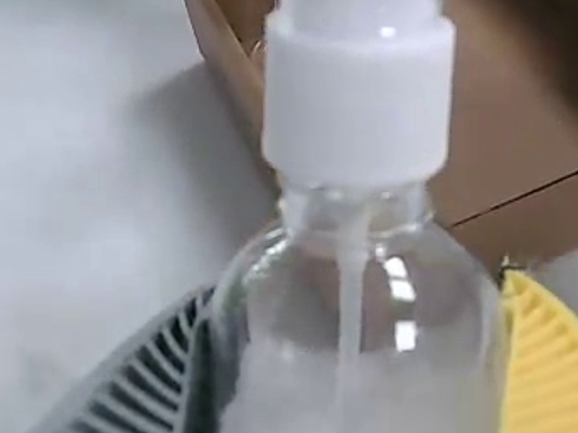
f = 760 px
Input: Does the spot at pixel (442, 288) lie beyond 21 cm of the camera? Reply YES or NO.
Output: NO
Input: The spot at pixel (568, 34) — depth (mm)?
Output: 353
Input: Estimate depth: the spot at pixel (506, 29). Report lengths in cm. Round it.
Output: 36
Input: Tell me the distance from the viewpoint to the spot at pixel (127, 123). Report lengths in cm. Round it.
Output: 32
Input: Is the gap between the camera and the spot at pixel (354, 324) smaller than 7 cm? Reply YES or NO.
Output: NO
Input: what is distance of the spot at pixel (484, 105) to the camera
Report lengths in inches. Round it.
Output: 13
